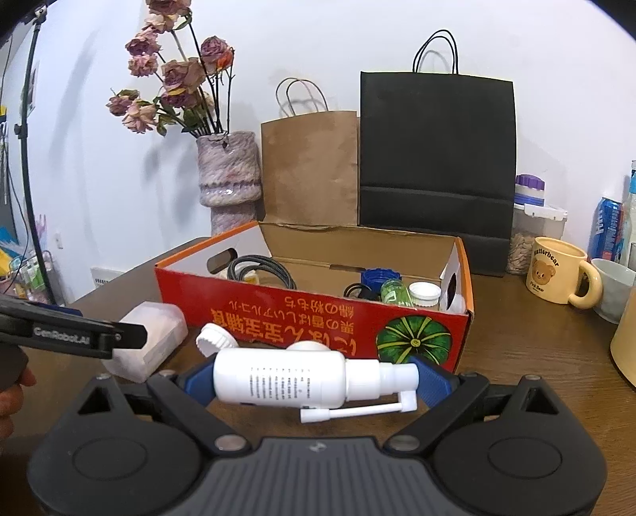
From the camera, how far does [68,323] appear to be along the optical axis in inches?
4.69

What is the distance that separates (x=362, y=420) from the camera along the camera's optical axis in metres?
0.197

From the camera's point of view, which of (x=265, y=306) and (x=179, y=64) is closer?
(x=265, y=306)

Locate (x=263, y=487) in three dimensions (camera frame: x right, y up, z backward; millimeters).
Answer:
(-10, -35, -42)

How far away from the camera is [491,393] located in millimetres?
80

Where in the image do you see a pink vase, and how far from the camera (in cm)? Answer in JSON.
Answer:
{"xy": [231, 179], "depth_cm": 52.0}

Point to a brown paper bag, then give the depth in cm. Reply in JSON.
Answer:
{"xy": [310, 171], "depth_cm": 51.3}

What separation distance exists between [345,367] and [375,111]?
0.424 meters

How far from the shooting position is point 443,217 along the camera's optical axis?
427 millimetres

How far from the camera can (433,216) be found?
0.432m

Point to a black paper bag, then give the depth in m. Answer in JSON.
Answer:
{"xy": [435, 159], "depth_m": 0.396}

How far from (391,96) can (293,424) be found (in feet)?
1.498

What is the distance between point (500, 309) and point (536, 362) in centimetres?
11.4

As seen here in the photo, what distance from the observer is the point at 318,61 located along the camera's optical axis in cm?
47.2

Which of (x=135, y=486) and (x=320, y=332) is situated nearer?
(x=135, y=486)

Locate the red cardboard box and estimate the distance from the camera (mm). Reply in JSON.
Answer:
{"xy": [318, 314], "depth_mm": 235}

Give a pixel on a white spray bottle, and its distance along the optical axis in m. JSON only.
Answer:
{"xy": [286, 379], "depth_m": 0.113}

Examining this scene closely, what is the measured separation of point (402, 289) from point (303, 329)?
13.1 cm

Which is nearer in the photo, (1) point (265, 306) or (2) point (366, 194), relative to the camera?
(1) point (265, 306)

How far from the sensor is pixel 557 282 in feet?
1.050

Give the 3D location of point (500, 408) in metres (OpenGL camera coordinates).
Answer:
(0.060, -0.040, -0.078)

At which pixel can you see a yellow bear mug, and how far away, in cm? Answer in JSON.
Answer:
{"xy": [557, 274], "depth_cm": 31.7}

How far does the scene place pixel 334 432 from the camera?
187 millimetres
